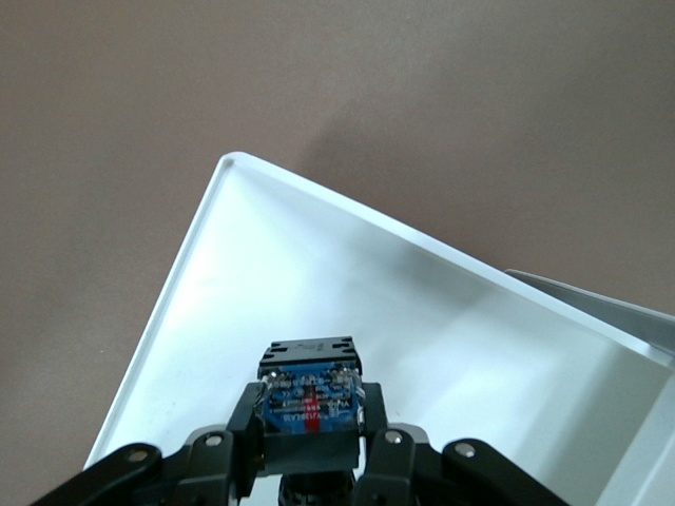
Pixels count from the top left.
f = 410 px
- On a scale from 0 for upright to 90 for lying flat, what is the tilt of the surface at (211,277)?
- 76 deg
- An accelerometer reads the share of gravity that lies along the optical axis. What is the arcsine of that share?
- 83 deg
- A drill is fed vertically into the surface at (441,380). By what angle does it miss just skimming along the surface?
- 76 deg
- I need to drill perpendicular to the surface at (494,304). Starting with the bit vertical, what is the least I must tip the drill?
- 22 deg
